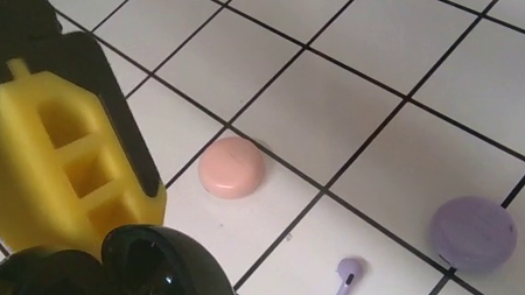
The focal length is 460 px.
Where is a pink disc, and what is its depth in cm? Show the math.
Position in the image: (231, 166)
Edges: (209, 191), (254, 146)
Size in the image = sqrt((254 - 209)^2 + (191 - 146)^2) = 64 px
Actual size: about 4.9 cm
Distance from the camera = focal length * actual size / size in the image = 460 * 4.9 / 64 = 35.2 cm
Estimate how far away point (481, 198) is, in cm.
29.0
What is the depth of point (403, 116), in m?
0.347
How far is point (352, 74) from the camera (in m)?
0.374
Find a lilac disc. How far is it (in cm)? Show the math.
Position in the image: (471, 230)
Edges: (473, 197), (473, 271)
Size in the image = 271 - 197 = 74 px
Actual size: about 4.7 cm
Distance from the camera = focal length * actual size / size in the image = 460 * 4.7 / 74 = 29.2 cm
